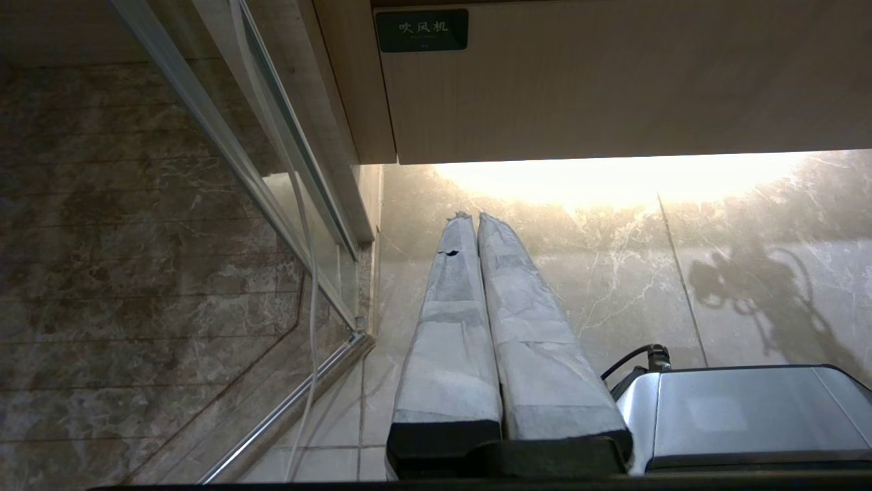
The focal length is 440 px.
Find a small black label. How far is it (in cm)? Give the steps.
Pixel: (422, 29)
Edges: (377, 32), (467, 29)
Span in the image = sqrt((467 - 377)**2 + (32 - 29)**2) = 90 px
Actual span ~ 9.3 cm
Depth = focal length * actual span / span in the image = 440 * 9.3 / 90 = 45.5 cm
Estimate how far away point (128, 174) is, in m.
0.833
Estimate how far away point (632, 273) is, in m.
0.748
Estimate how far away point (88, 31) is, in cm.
89.2
